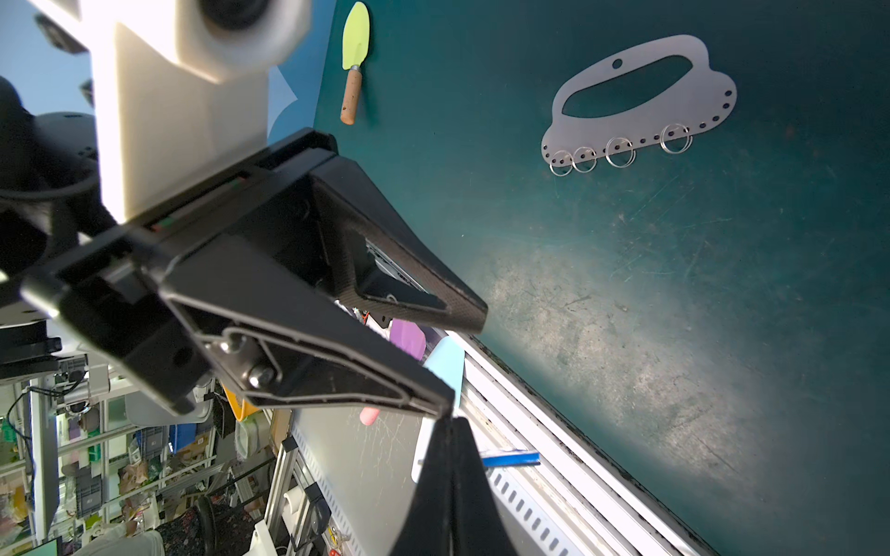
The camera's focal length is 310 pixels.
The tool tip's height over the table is 25.0 cm.
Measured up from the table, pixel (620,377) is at 0.0 cm.
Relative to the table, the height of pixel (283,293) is 28.3 cm.
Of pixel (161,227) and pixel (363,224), pixel (161,227) is higher.
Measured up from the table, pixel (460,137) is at 0.0 cm.
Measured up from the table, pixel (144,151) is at 30.8 cm.
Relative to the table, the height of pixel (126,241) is 31.1 cm.
